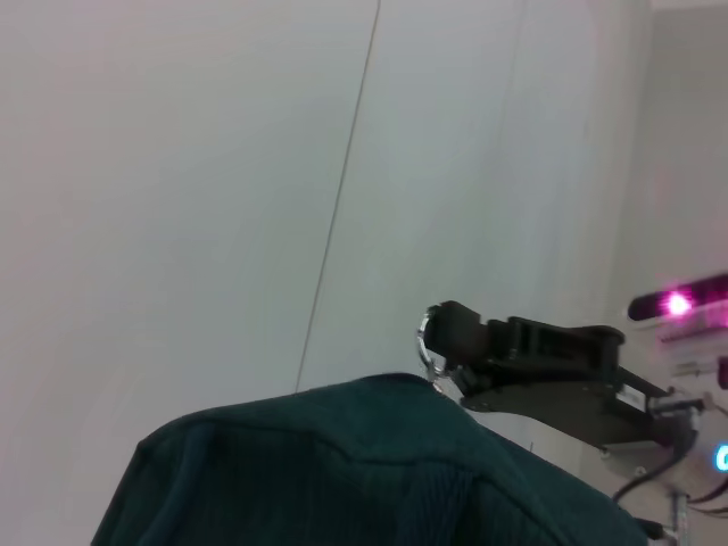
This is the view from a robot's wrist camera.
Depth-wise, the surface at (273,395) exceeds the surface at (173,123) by 13.2cm.
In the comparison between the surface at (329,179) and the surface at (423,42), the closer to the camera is the surface at (329,179).
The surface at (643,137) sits 154.0cm from the camera.
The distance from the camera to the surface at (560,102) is 114.6cm.
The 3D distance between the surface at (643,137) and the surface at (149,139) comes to 131.8cm.
